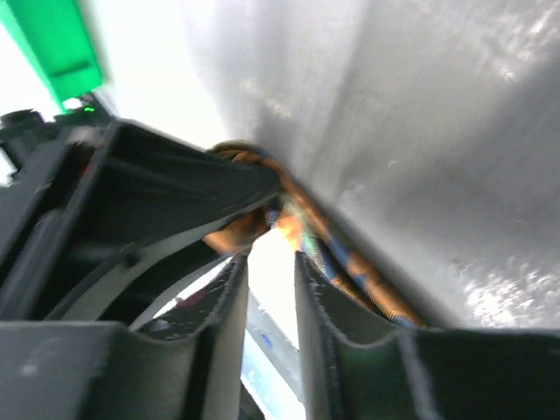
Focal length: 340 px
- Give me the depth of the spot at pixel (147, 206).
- 14.0 centimeters.
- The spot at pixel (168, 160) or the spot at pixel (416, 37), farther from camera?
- The spot at pixel (168, 160).
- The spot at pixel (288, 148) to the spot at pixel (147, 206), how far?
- 6.6 centimeters.
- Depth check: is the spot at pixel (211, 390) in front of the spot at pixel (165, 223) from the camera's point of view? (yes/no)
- Yes.
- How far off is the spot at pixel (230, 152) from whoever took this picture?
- 17.9 centimeters.
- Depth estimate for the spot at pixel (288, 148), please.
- 15.6 centimeters.
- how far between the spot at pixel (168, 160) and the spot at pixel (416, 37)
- 11.5 centimeters.
